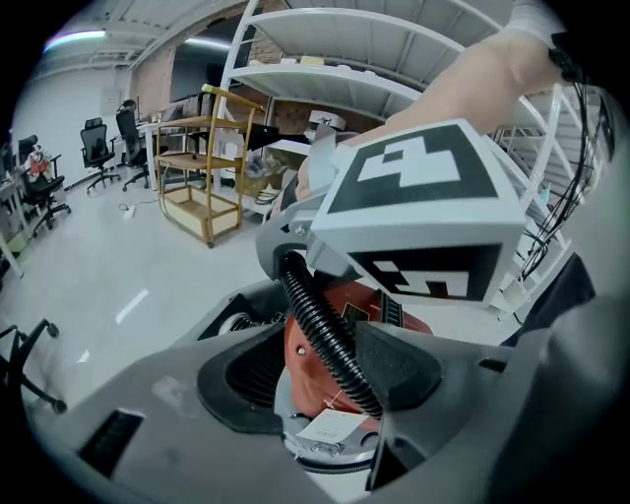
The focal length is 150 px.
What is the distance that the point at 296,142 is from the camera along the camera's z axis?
0.671 m

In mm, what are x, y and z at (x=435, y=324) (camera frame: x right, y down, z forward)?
(727, 455, 732)

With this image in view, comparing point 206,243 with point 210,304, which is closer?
point 210,304

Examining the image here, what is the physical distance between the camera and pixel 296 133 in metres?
1.145

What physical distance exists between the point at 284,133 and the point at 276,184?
0.587 metres

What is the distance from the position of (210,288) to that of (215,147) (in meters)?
0.918

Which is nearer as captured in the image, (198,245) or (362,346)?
(362,346)

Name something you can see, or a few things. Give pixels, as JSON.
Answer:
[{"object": "black ribbed vacuum hose", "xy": [318, 331]}]

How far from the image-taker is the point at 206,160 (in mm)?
695

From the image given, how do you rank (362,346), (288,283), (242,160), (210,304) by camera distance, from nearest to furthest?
(362,346) → (288,283) → (210,304) → (242,160)

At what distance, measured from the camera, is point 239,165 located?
2.358ft

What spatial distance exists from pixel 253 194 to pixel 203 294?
2.376 ft

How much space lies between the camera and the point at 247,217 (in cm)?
110.3

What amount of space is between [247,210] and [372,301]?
1270 millimetres

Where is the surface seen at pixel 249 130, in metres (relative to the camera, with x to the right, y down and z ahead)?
(-0.366, -0.640, 0.613)

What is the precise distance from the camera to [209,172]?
541mm

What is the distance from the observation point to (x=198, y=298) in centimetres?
52.2

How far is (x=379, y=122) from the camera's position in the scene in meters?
0.937
